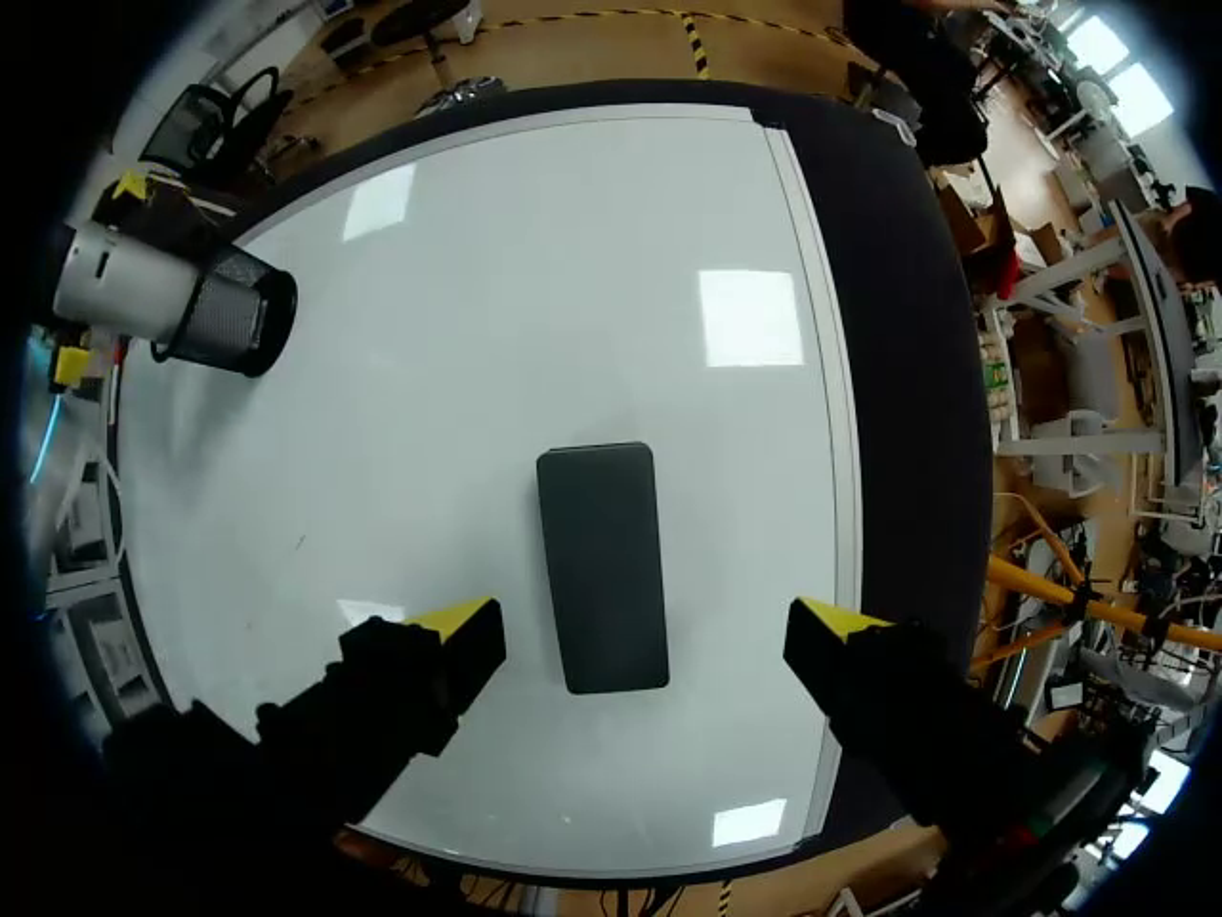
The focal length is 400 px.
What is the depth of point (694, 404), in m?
0.197
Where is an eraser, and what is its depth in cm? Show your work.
Location: (604, 568)
Edges: (549, 573), (662, 564)
Size in pixels = √((662 - 549)² + (573 - 564)²) = 113 px
Physical size ≈ 4.6 cm
Distance from the camera = focal length · physical size / size in pixels = 400 · 4.6 / 113 = 16.3 cm
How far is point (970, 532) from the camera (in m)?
0.205
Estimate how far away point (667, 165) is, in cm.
19.7
